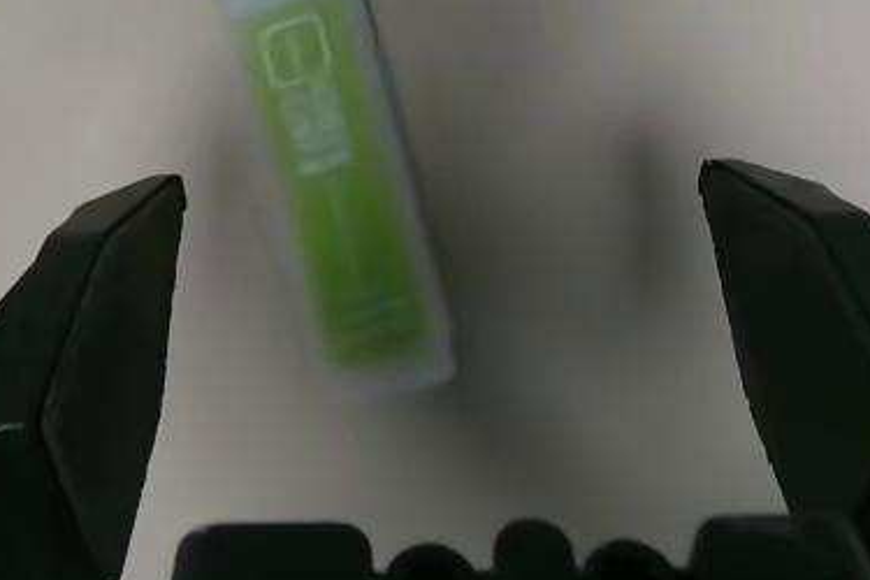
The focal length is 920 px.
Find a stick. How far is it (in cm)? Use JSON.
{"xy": [309, 84], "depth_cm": 15.5}
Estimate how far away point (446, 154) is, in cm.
15.7
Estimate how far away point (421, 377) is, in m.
0.156
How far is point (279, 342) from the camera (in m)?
0.164
